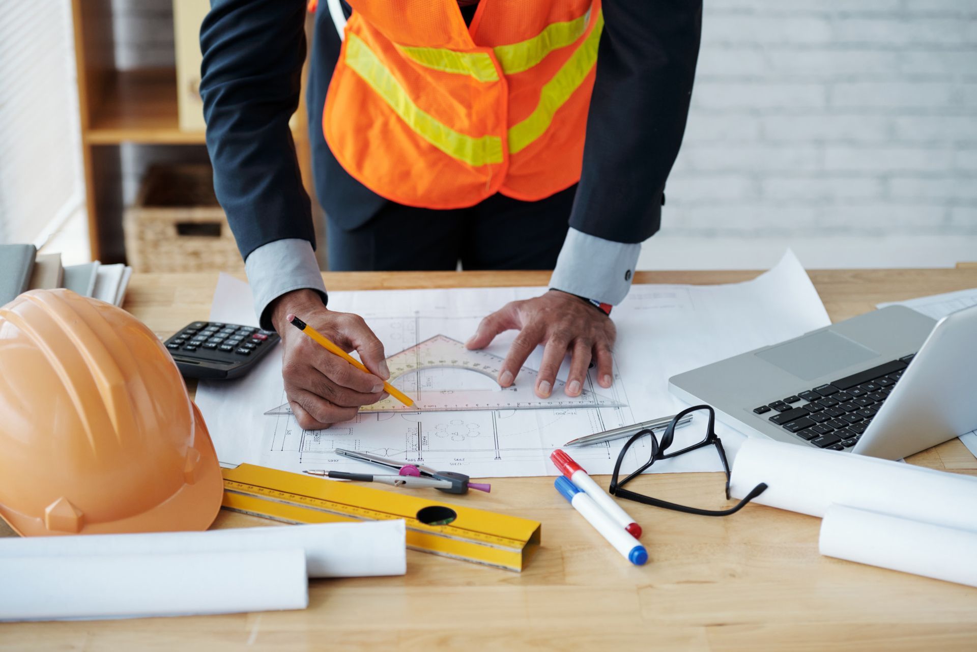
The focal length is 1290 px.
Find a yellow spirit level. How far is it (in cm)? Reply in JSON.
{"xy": [384, 505], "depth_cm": 101.5}
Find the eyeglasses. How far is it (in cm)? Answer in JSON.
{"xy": [664, 455], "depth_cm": 110.4}
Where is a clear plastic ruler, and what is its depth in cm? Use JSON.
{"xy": [467, 397], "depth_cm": 119.4}
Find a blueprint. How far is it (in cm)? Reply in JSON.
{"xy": [509, 433], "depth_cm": 113.9}
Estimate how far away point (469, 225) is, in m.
1.607
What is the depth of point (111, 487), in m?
0.970
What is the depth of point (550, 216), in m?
1.552
